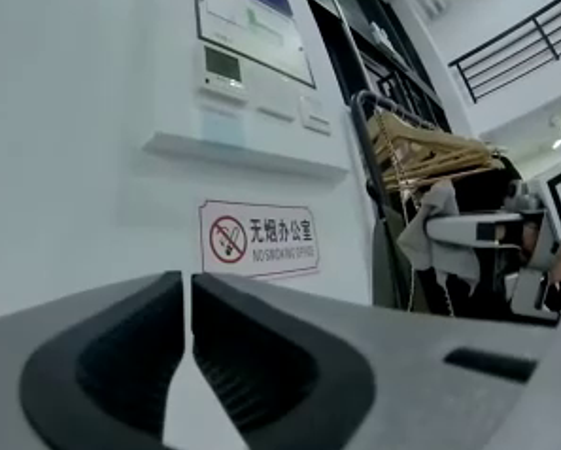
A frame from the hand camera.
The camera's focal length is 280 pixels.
Can you tell how far point (410, 233) is from the camera, in cm? Tell me briefly.

35.2 centimetres, roughly.

depth from camera for point (320, 86)
Give it in cm. Tell me briefly.

61.1 centimetres or so.

Which has the larger distance to the camera, point (155, 190) or point (316, 256)? Answer in a sentence.

I think point (316, 256).

Which one is more in the foreground, point (91, 186) or point (289, 167)? Answer in a sentence.

Point (91, 186) is nearer the lens.

